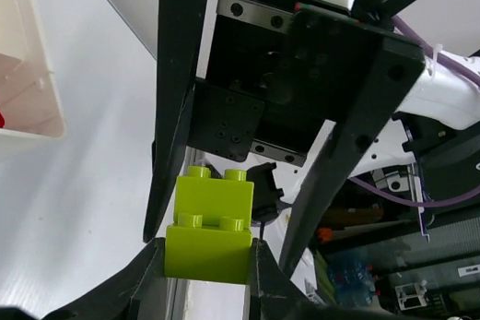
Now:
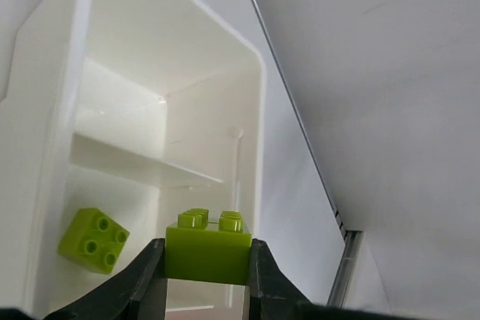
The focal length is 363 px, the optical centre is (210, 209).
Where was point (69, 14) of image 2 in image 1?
out of view
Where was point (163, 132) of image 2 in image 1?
out of view
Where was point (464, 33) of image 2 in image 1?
out of view
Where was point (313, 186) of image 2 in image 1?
[141, 55]
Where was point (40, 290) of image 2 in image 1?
out of view
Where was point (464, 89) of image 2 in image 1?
out of view
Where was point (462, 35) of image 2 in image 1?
out of view
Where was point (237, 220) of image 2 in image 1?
moved
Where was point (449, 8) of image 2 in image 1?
out of view
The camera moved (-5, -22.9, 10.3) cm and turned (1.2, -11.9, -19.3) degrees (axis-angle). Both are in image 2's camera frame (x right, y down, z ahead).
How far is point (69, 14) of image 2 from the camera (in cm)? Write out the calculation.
Same point in image 1: out of view, so can't triangulate
Depth: about 14.9 cm
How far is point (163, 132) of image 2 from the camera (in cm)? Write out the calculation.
Same point in image 1: out of view, so can't triangulate
Depth: about 30.3 cm
